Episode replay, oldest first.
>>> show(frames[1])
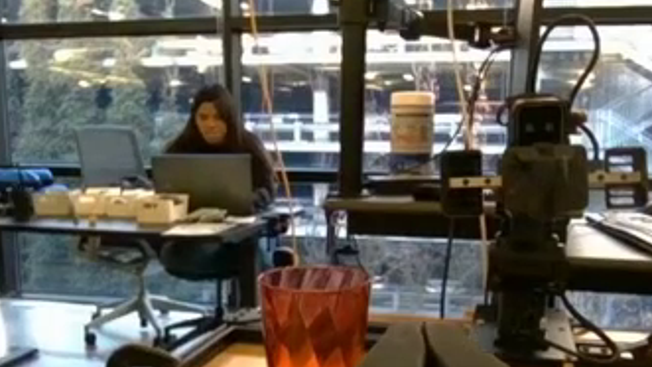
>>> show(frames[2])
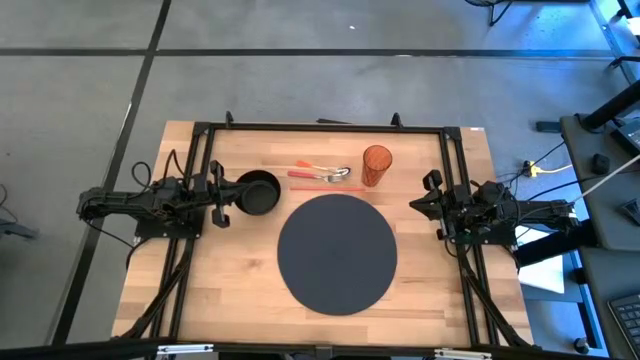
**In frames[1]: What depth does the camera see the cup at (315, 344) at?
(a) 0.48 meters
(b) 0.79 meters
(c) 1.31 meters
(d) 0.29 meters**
a

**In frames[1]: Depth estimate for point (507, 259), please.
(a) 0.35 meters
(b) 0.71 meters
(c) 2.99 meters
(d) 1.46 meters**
b

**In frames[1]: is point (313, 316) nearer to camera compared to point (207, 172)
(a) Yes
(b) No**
a

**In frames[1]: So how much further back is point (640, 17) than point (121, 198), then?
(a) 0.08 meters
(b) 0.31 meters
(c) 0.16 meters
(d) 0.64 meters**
d

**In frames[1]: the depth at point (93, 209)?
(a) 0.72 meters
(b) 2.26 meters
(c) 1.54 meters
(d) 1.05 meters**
b

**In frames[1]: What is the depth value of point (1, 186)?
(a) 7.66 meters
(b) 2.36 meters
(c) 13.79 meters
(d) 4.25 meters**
b

